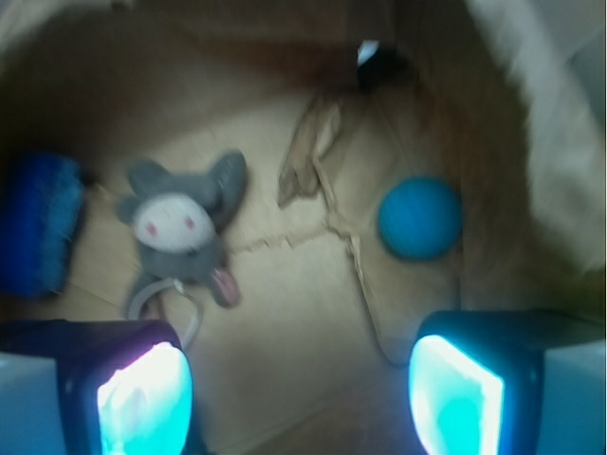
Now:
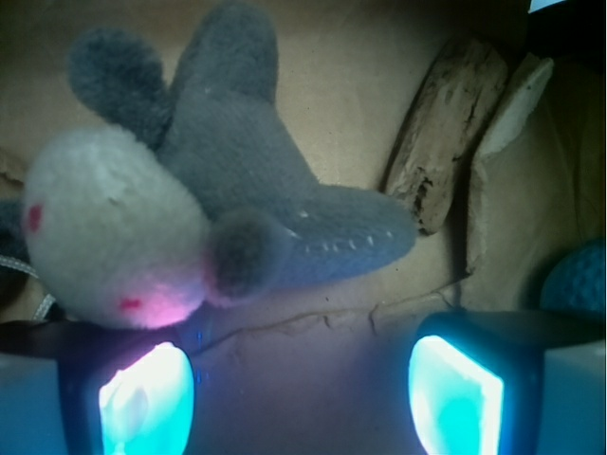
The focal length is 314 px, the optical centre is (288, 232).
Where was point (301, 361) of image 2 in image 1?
[256, 262]
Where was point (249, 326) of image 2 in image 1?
[231, 249]
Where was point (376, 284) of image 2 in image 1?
[288, 224]
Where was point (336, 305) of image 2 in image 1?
[270, 236]
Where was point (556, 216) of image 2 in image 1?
[392, 174]
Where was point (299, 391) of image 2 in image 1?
[257, 276]
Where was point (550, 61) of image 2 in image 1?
[336, 106]
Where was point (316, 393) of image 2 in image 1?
[265, 277]
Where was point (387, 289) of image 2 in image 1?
[294, 226]
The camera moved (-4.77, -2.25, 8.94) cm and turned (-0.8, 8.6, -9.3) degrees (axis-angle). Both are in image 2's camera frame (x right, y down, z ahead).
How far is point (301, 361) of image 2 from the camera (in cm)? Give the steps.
Same point in image 1: (256, 262)
Lens distortion: small
With the camera's turn undone = (256, 262) rotated by (0.8, -8.6, 9.3) degrees = (203, 249)
Parallax in y = 249 - 361 = -112 px
Pixels from centre = 249 - 232 = 17 px
Depth = (focal length * move down - pixels from centre * move ahead) / parallax = (314 * (-2.25) - 17 * 8.94) / (-112) = (-706.5 - 151.98) / (-112) = -858.48 / (-112) = 7.7 cm
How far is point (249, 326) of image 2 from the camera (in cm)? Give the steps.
Same point in image 1: (231, 249)
Lens distortion: small
With the camera's turn undone = (231, 249) rotated by (0.8, -8.6, 9.3) degrees = (179, 231)
Parallax in y = 231 - 326 = -95 px
Pixels from centre = 231 - 232 = -1 px
Depth = (focal length * move down - pixels from centre * move ahead) / parallax = (314 * (-2.25) - (-1) * 8.94) / (-95) = (-706.5 - (-8.94)) / (-95) = -697.56 / (-95) = 7.3 cm
